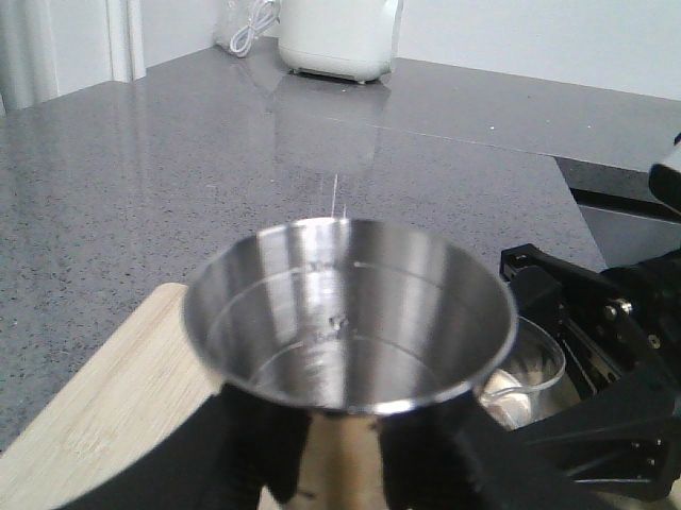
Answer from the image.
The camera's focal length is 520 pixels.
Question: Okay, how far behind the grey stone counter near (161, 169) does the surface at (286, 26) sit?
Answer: 40.5 centimeters

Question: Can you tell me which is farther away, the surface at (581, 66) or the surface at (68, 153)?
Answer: The surface at (581, 66)

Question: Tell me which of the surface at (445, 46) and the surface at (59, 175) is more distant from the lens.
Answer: The surface at (445, 46)

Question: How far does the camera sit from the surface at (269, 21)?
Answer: 106.2 centimeters

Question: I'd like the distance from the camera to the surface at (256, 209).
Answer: 45.5 centimeters

